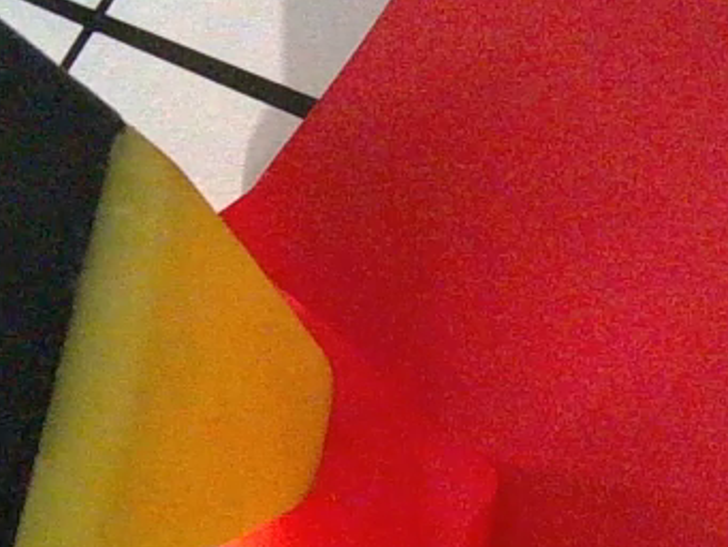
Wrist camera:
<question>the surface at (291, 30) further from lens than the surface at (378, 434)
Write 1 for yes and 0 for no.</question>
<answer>1</answer>
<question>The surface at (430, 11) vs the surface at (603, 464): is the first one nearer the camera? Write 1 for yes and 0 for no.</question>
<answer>0</answer>
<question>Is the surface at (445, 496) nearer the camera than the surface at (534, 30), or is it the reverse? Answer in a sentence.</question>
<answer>The surface at (445, 496) is the nearer one.</answer>
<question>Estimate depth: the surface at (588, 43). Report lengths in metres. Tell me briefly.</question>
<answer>0.117 meters or so.</answer>
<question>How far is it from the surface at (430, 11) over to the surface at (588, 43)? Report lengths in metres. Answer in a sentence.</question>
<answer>The distance is about 0.028 meters.</answer>
